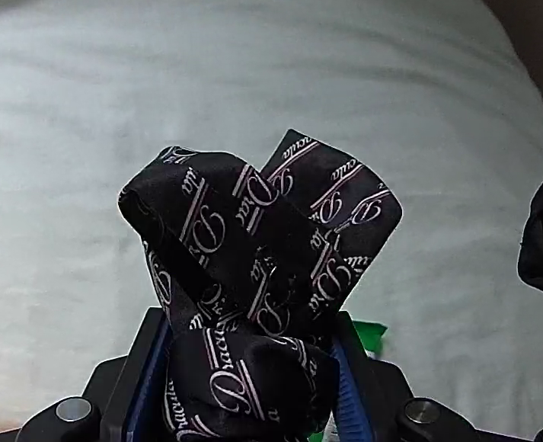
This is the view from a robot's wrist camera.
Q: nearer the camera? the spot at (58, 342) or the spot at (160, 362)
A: the spot at (160, 362)
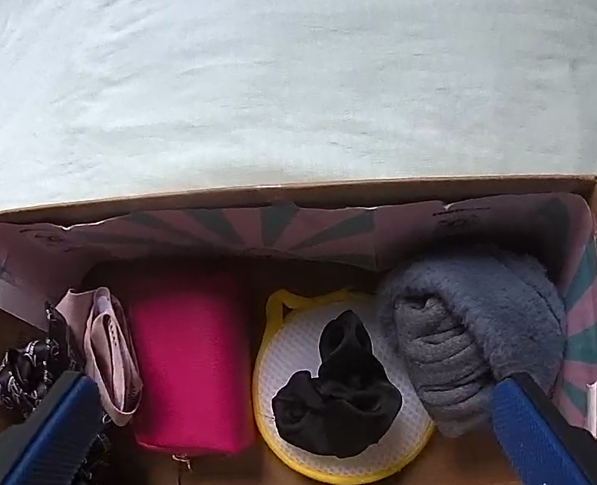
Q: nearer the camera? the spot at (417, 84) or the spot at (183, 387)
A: the spot at (183, 387)
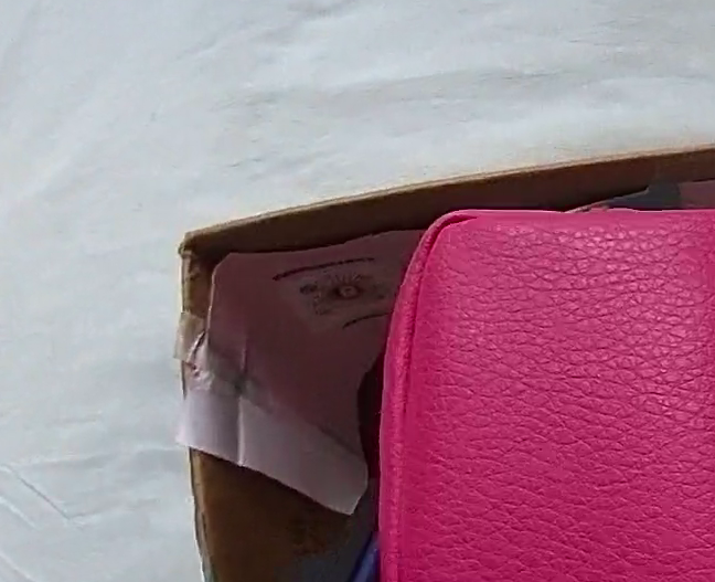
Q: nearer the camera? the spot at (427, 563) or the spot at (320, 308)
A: the spot at (427, 563)
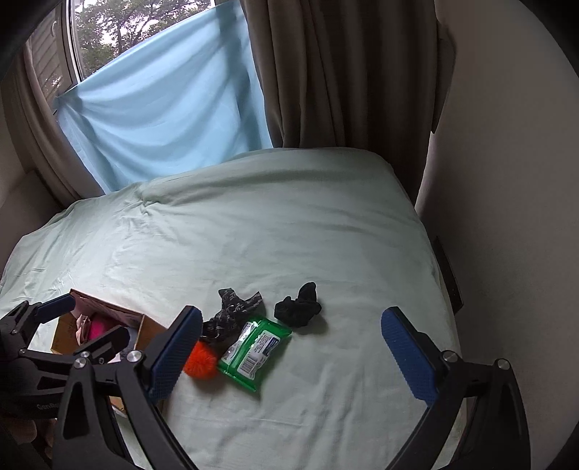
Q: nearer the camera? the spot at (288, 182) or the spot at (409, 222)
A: the spot at (409, 222)
